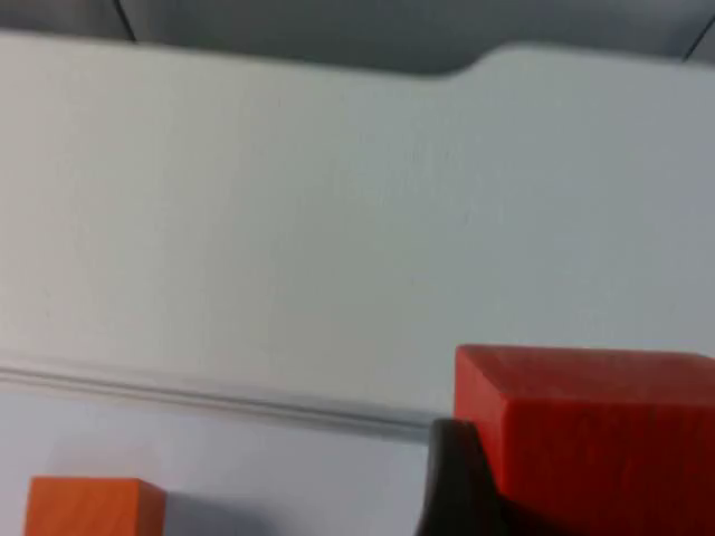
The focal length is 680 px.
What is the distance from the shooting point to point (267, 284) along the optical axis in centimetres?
38.0

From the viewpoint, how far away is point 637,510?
9.0 cm

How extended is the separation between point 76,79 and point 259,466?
25.7 cm

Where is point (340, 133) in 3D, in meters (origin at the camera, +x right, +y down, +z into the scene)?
(-0.010, -0.093, 0.410)

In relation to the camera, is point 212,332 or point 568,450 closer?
point 568,450

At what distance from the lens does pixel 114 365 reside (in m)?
0.364

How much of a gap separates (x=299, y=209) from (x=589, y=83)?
7.68 inches

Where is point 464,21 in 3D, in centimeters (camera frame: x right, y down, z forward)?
(7.4, -18.4, 47.5)

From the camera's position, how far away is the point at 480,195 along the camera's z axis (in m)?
0.400

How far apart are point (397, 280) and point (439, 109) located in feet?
0.370

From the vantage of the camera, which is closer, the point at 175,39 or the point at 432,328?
the point at 432,328

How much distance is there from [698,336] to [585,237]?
8.1 centimetres

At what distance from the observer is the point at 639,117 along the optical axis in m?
0.416

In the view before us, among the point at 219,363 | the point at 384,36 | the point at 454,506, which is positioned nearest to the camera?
the point at 454,506

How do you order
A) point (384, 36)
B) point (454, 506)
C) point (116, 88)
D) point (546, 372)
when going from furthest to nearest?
point (384, 36) > point (116, 88) > point (546, 372) > point (454, 506)

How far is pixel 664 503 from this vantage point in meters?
0.090

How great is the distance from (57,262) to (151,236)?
53 millimetres

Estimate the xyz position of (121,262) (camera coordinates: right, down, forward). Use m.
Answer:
(-0.131, -0.014, 0.383)

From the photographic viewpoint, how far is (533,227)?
0.394m

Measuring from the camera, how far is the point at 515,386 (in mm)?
99

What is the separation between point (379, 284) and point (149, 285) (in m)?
0.128

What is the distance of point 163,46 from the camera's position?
1.736 feet

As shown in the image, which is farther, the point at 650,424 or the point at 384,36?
the point at 384,36
